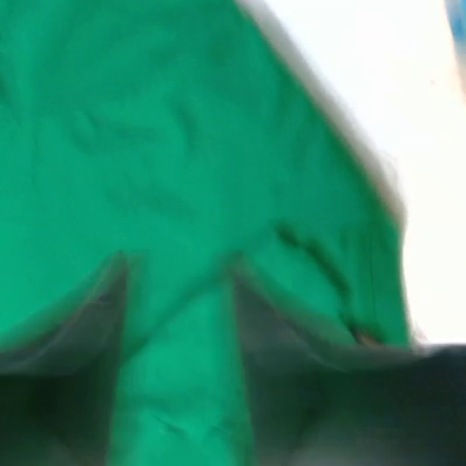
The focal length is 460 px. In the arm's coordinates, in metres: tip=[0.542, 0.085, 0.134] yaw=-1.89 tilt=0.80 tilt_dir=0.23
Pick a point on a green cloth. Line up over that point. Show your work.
Green cloth: pixel (135, 126)
Going straight down, the gripper lands at: (277, 200)
Gap right in the image ≈ -0.088 m
Gap up in the image ≈ 0.037 m
Image right, in the arm's axes = (cos(yaw), sin(yaw)) = (cos(-1.89), sin(-1.89)) = (-0.314, -0.949)
Image up, in the arm's axes = (-sin(yaw), cos(yaw)) = (0.949, -0.314)
Move = gap right × image right + gap up × image up = -0.088 × (-0.314, -0.949) + 0.037 × (0.949, -0.314) = (0.063, 0.072) m
Goal = tip + move = (0.542, 0.085) + (0.063, 0.072) = (0.605, 0.157) m
Length of the move = √(0.063² + 0.072²) = 0.096 m
Lined up before moving (within 0.02 m)? 0.096 ≥ 0.02, so no
